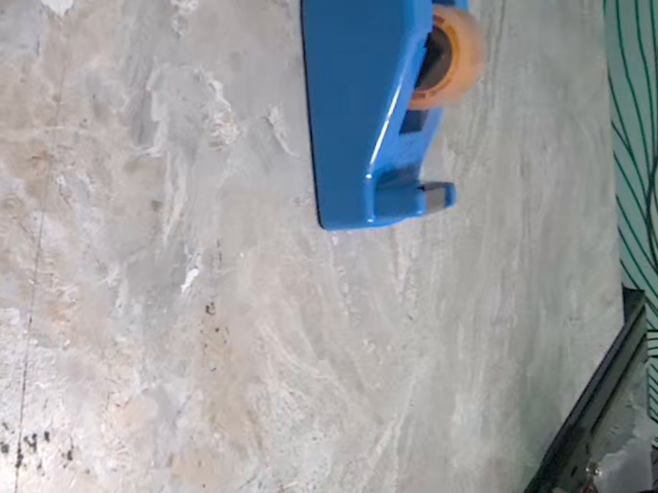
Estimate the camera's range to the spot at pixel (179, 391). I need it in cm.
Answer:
24.5 cm
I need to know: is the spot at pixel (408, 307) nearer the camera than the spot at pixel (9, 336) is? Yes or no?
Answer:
no
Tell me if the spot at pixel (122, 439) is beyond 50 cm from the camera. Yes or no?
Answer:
no
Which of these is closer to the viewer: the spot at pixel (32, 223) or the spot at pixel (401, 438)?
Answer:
the spot at pixel (32, 223)
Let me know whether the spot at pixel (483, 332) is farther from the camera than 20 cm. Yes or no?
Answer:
yes
